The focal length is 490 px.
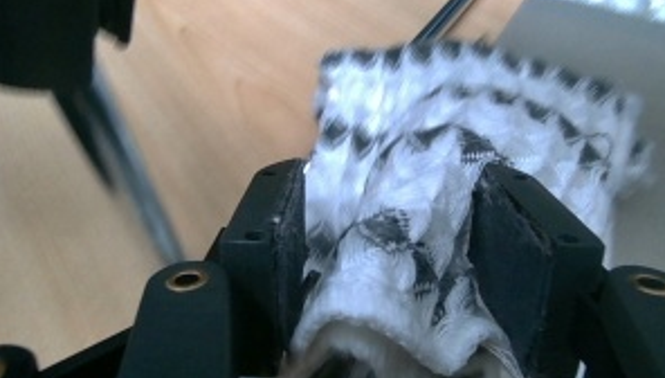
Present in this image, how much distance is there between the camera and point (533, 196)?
0.08m

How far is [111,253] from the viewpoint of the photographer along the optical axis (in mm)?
165

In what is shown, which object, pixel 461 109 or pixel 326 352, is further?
pixel 461 109

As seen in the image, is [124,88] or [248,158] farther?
[124,88]

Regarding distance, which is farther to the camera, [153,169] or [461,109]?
[153,169]

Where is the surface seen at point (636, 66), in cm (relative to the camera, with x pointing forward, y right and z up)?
(22.0, 14.1, 5.7)

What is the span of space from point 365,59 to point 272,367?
10.9 cm

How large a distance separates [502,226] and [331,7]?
0.687 feet

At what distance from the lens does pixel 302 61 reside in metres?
0.23

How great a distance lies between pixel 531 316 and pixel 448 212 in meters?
0.03

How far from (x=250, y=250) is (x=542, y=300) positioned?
44mm

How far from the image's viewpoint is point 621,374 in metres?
0.06

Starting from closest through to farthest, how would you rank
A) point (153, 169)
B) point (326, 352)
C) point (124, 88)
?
point (326, 352)
point (153, 169)
point (124, 88)

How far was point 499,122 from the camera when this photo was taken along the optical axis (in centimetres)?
11.5

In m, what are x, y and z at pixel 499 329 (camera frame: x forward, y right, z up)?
(0.085, 0.029, -0.025)

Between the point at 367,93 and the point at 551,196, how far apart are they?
0.08 metres

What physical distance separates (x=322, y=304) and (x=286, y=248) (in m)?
0.01

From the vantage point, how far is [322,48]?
238mm

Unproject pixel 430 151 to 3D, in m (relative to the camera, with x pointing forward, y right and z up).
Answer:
(0.096, 0.019, 0.007)

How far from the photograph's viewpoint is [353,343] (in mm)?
82

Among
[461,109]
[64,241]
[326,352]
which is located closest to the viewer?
[326,352]

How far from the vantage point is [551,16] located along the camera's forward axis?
24.9cm

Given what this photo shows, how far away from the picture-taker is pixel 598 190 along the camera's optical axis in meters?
0.11
